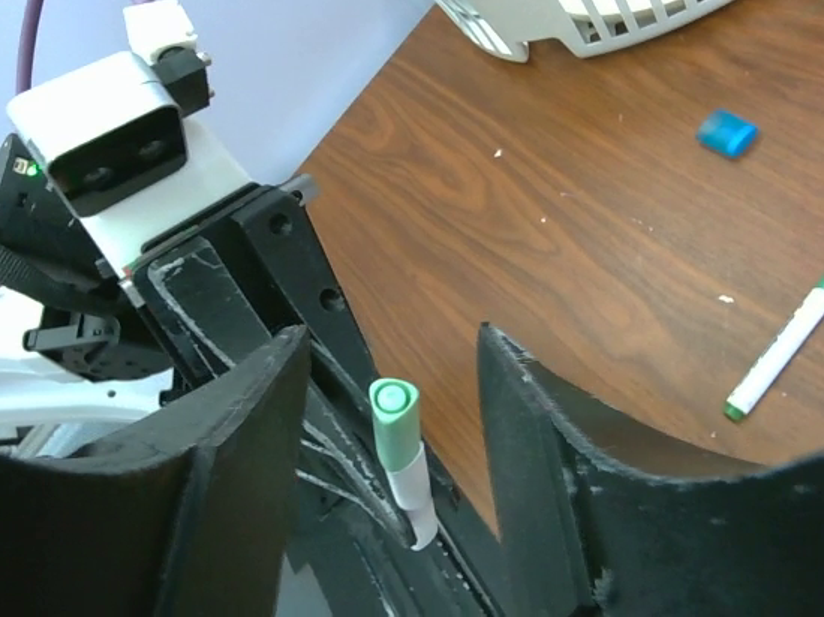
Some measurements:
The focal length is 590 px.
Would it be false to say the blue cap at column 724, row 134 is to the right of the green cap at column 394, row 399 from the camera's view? No
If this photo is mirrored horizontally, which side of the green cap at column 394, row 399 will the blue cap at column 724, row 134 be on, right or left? Left
